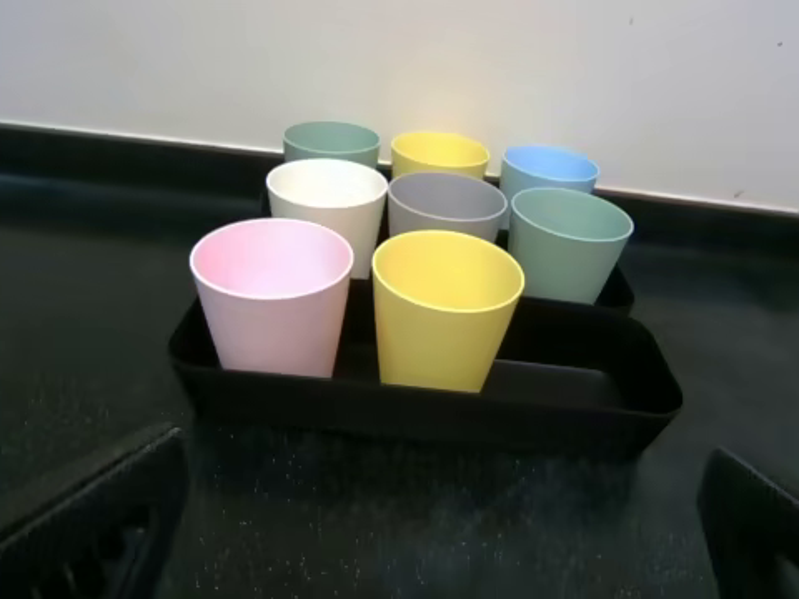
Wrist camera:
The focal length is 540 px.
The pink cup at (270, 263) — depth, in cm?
29.3
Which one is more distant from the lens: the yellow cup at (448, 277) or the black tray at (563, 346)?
black tray
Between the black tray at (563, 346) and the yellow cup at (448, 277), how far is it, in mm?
100
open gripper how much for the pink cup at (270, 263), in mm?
67
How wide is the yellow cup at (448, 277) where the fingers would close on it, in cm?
6.4
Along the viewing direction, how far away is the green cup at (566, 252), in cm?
33.2
